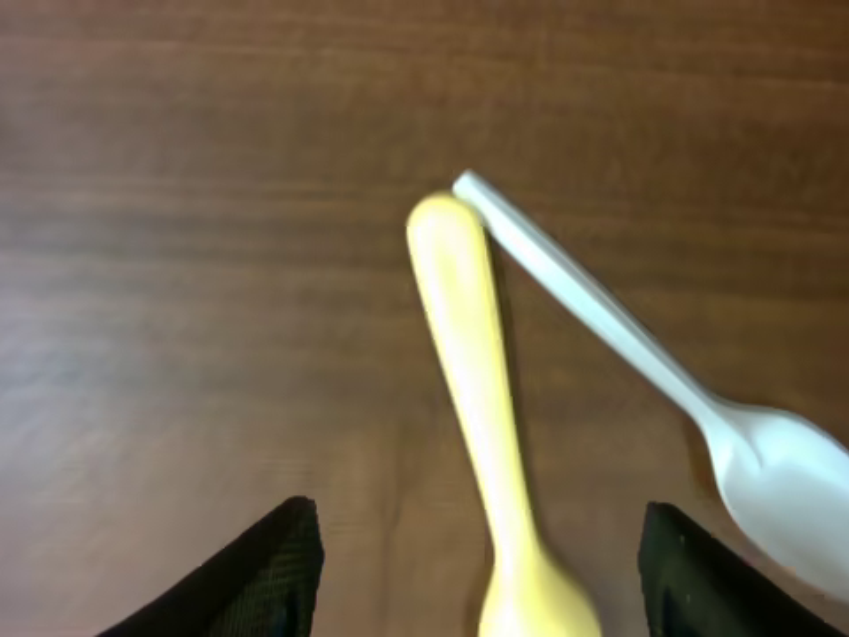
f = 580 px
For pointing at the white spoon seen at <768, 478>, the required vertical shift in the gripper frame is down.
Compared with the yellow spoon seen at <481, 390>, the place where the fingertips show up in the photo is lower.
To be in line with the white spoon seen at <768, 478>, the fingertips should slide 85 mm to the right.
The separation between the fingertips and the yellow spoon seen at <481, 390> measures 74 mm.
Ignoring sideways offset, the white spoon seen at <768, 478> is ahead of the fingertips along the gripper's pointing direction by 62 mm.
